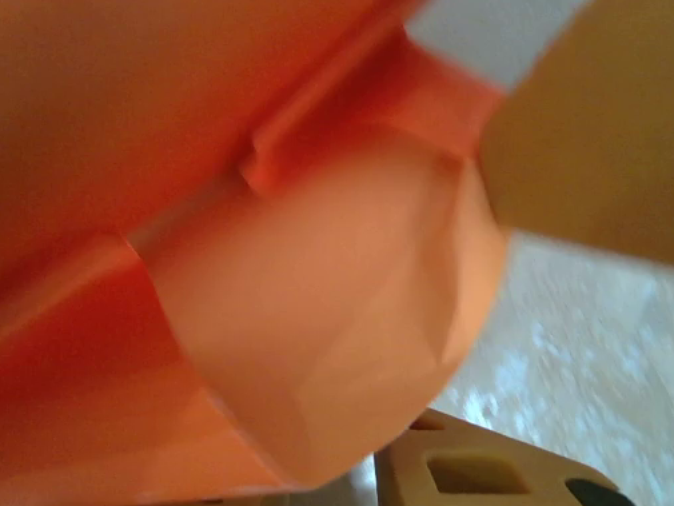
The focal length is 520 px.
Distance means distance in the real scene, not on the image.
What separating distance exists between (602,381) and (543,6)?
0.107 m

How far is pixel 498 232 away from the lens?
71mm

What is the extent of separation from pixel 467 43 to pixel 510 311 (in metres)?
0.072

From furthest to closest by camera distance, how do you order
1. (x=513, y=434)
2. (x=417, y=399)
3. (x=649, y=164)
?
(x=513, y=434)
(x=417, y=399)
(x=649, y=164)

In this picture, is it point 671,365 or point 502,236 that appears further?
point 671,365

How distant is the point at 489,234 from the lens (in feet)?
0.232

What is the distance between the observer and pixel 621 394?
13.0 centimetres

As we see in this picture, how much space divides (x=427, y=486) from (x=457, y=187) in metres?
0.039

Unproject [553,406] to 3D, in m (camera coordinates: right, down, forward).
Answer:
(0.050, 0.035, 0.122)

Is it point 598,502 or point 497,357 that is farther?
point 497,357

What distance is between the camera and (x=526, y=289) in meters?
0.127

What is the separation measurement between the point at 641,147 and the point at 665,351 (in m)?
0.114

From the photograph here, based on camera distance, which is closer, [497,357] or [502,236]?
[502,236]

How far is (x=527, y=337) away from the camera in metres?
0.124

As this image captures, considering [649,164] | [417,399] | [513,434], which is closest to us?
[649,164]

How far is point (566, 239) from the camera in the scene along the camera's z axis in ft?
0.189

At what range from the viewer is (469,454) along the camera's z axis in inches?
2.86

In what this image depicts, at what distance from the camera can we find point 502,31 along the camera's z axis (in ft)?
0.471

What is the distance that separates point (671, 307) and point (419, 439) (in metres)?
0.103

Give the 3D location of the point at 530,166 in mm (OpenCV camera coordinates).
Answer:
(22, -10, 60)

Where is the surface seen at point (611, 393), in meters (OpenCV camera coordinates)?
(0.067, 0.034, 0.129)

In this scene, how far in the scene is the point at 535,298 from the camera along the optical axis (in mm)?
128

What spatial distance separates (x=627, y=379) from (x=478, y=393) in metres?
0.043
